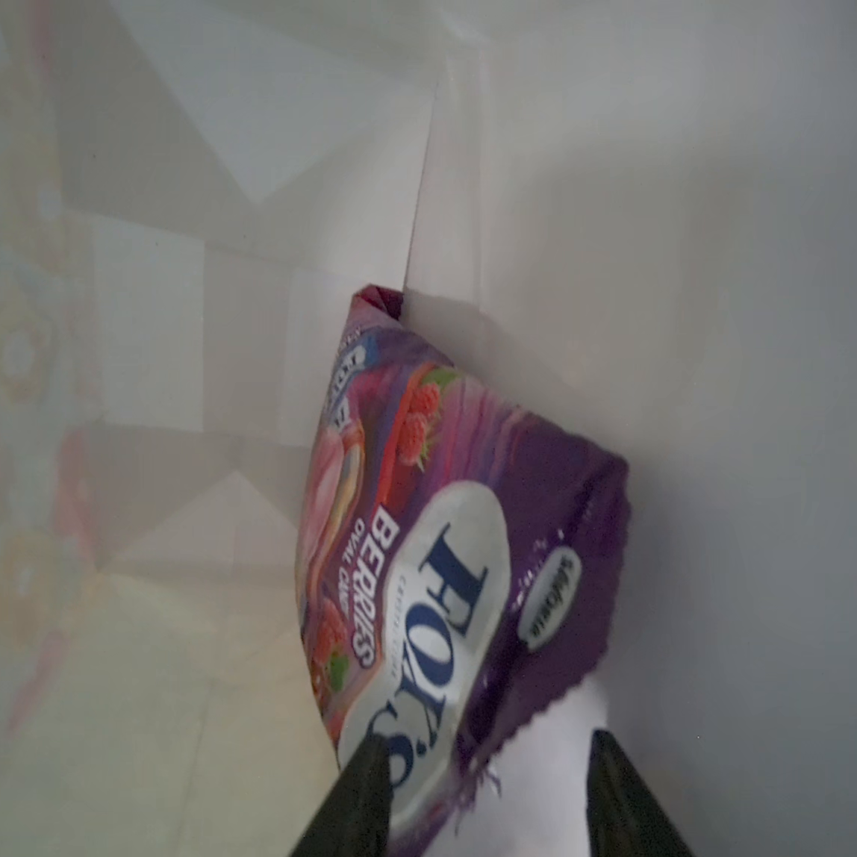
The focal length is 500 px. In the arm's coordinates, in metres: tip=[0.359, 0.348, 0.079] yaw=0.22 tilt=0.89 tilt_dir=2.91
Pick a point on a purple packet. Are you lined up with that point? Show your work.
Purple packet: pixel (463, 508)
Spot straight below the gripper: (501, 737)
Offset right in the picture: about -0.016 m
Offset up in the picture: about 0.039 m
Picture right, in the arm's axes = (cos(yaw), sin(yaw)) = (cos(0.22), sin(0.22)) = (0.976, 0.218)
Picture up, in the arm's axes = (-sin(yaw), cos(yaw)) = (-0.218, 0.976)
Move = offset right * picture right + offset up * picture up = -0.016 * (0.976, 0.218) + 0.039 * (-0.218, 0.976) = (-0.024, 0.035) m
Goal = tip + move = (0.359, 0.348) + (-0.024, 0.035) = (0.335, 0.383) m
Distance to move = sqrt((-0.024)^2 + 0.035^2) = 0.042 m
Lined up (within 0.02 m)? 0.042 >= 0.02, so no
